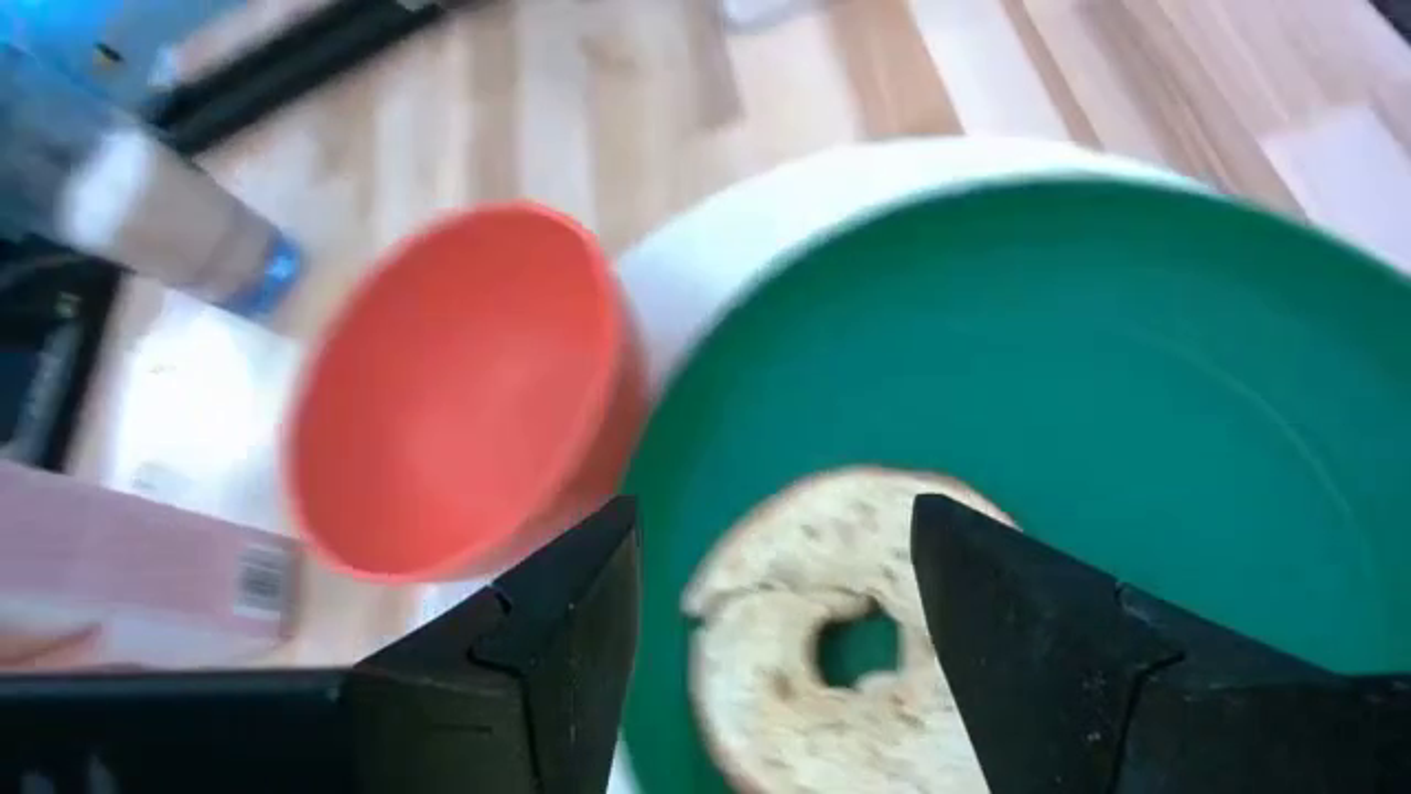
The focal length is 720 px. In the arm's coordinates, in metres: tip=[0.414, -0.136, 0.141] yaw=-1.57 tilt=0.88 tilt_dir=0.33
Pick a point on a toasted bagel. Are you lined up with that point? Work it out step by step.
Toasted bagel: at (849, 640)
Where the gripper would land, going straight down: (897, 642)
Gap right in the picture ≈ -0.015 m
Gap up in the picture ≈ 0.002 m
Picture right, in the arm's axes = (cos(yaw), sin(yaw)) = (cos(-1.57), sin(-1.57)) = (0.001, -1.000)
Picture up, in the arm's axes = (-sin(yaw), cos(yaw)) = (1.000, 0.001)
Move = gap right * picture right + gap up * picture up = -0.015 * (0.001, -1.000) + 0.002 * (1.000, 0.001) = (0.002, 0.015) m
Goal = tip + move = (0.414, -0.136) + (0.002, 0.015) = (0.416, -0.121) m
Distance to move = sqrt(0.002^2 + 0.015^2) = 0.015 m
Lined up (within 0.02 m)? 0.015 < 0.02, so yes
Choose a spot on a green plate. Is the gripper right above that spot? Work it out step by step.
Green plate: at (1147, 378)
Where the gripper would land, going straight down: (897, 642)
Gap right in the picture ≈ 0.085 m
Gap up in the picture ≈ 0.075 m
Picture right, in the arm's axes = (cos(yaw), sin(yaw)) = (cos(-1.57), sin(-1.57)) = (0.001, -1.000)
Picture up, in the arm's axes = (-sin(yaw), cos(yaw)) = (1.000, 0.001)
Move = gap right * picture right + gap up * picture up = 0.085 * (0.001, -1.000) + 0.075 * (1.000, 0.001) = (0.075, -0.085) m
Goal = tip + move = (0.414, -0.136) + (0.075, -0.085) = (0.489, -0.221) m
Distance to move = sqrt(0.075^2 + (-0.085)^2) = 0.113 m
Lined up (within 0.02 m)? 0.113 >= 0.02, so no
